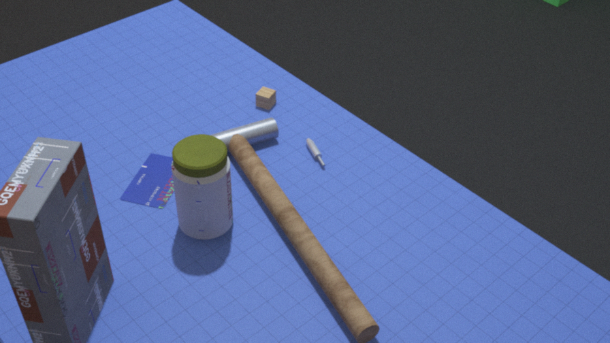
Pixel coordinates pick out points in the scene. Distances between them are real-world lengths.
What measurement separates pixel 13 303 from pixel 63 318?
119 millimetres

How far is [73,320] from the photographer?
0.64 metres

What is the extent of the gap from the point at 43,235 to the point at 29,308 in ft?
0.31

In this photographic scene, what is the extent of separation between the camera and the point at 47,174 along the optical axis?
0.58 m

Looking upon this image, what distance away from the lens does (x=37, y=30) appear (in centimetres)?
266.4

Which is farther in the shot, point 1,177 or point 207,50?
point 207,50

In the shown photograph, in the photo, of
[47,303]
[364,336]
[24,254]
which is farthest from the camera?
[364,336]

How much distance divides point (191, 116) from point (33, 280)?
396mm

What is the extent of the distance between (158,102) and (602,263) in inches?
53.91

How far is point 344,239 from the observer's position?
0.78m

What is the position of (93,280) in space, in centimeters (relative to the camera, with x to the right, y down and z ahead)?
(-19.9, 10.2, 67.5)

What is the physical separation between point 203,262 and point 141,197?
0.412 feet

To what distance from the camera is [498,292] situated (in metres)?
0.73

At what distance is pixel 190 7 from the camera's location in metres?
2.82

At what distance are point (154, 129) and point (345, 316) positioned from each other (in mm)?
382

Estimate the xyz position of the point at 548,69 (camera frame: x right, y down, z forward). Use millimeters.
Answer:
(865, -362, 2551)

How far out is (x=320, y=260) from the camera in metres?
0.72

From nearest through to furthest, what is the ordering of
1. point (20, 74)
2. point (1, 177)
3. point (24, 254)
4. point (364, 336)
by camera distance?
point (24, 254)
point (364, 336)
point (1, 177)
point (20, 74)

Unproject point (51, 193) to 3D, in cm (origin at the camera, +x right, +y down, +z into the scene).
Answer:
(-20.0, 1.7, 56.5)

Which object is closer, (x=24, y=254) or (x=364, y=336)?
(x=24, y=254)

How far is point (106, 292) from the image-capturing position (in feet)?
2.34

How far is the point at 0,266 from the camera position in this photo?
743 millimetres

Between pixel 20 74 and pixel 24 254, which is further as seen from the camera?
pixel 20 74
